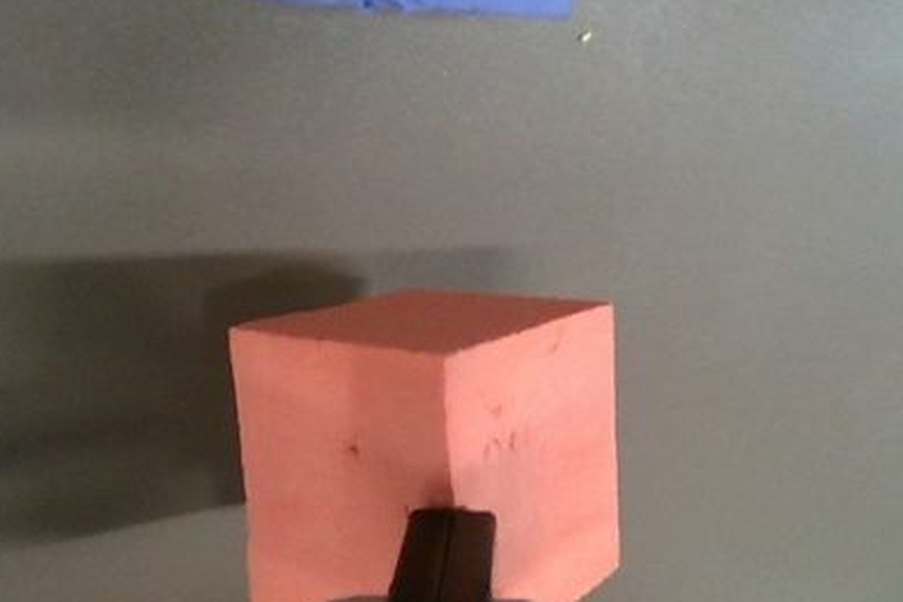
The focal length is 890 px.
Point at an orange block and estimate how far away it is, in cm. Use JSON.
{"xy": [389, 407], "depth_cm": 16.4}
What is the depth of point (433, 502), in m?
0.162
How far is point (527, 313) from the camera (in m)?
0.192
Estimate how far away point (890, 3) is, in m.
0.326
